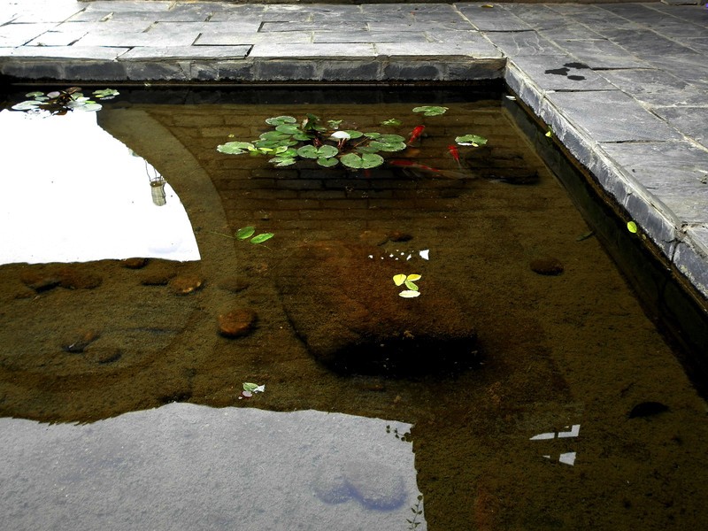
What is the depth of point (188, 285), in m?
2.488
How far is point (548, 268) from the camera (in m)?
2.617
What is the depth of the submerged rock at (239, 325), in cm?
229.5
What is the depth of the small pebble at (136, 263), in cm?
261.5
